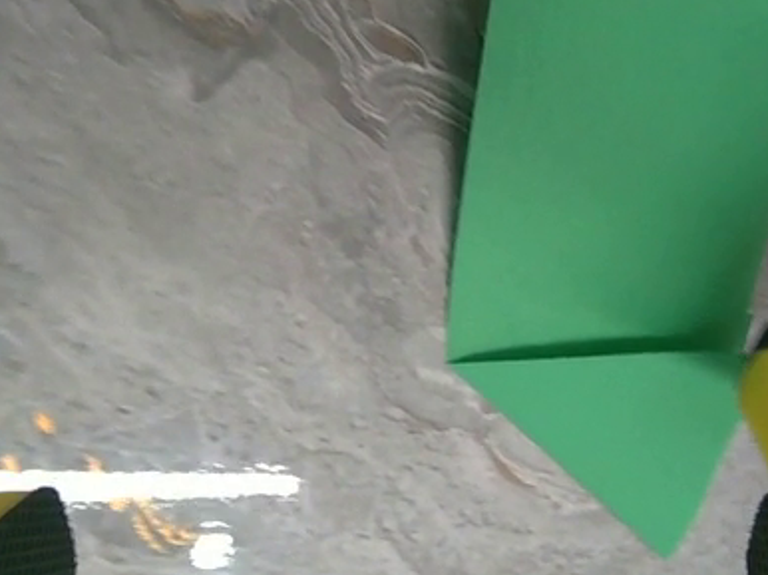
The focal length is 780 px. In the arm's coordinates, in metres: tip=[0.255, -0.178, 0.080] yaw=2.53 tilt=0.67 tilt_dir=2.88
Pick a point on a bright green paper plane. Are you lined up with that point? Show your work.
Bright green paper plane: at (647, 78)
Where the gripper would land if it went straight down: (191, 358)
Error right in the picture ≈ 0.106 m
Error up in the picture ≈ 0.050 m
Picture right, in the arm's axes = (cos(yaw), sin(yaw)) = (cos(2.53), sin(2.53)) = (-0.819, 0.574)
Picture up, in the arm's axes = (-sin(yaw), cos(yaw)) = (-0.574, -0.819)
Move = error right × picture right + error up × picture up = 0.106 × (-0.819, 0.574) + 0.050 × (-0.574, -0.819) = (-0.116, 0.020) m
Goal = tip + move = (0.255, -0.178) + (-0.116, 0.020) = (0.139, -0.158) m
Distance to move = √((-0.116)² + 0.020²) = 0.118 m
Lined up (within 0.02 m)? 0.118 ≥ 0.02, so no
